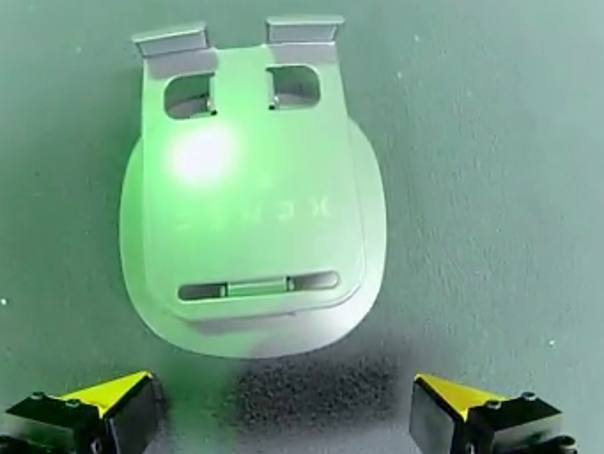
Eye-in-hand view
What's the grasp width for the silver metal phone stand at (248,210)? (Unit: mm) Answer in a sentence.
The breadth of the silver metal phone stand at (248,210) is about 83 millimetres.
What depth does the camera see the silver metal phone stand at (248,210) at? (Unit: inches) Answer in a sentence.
The distance between the lens and the silver metal phone stand at (248,210) is 3.8 inches.
